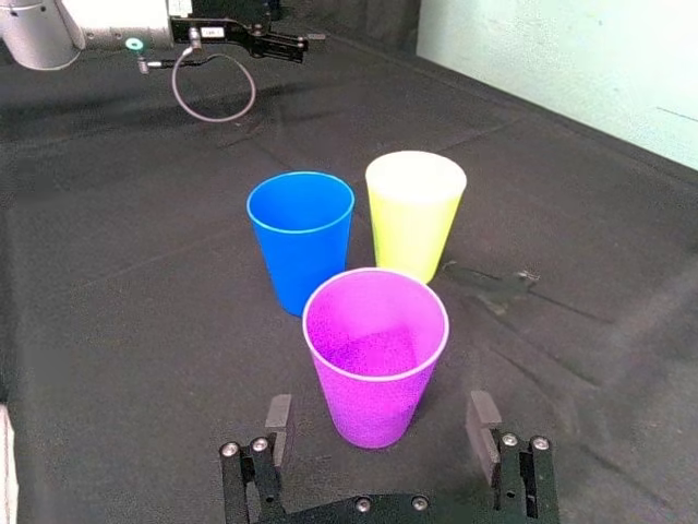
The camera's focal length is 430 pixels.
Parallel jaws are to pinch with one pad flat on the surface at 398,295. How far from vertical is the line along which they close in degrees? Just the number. 85
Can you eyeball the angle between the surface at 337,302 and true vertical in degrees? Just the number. 3
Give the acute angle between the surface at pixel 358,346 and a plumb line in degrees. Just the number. 11
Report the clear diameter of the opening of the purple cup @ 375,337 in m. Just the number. 0.061
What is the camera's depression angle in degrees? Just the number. 42
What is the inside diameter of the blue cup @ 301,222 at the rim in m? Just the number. 0.060
